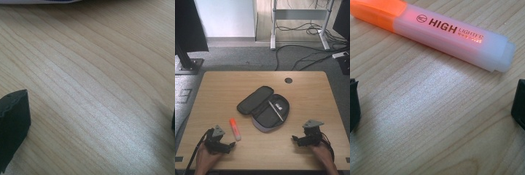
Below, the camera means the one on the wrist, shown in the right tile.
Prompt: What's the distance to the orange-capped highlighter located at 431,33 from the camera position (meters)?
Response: Roughly 0.104 meters

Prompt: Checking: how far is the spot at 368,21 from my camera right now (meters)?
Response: Roughly 0.114 meters

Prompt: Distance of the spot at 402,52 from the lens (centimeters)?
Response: Roughly 11.1 centimeters

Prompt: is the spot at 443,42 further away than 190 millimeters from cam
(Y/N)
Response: N

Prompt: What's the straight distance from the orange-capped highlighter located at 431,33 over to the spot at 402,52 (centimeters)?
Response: Roughly 2.5 centimeters

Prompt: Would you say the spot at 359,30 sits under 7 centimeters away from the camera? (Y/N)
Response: N

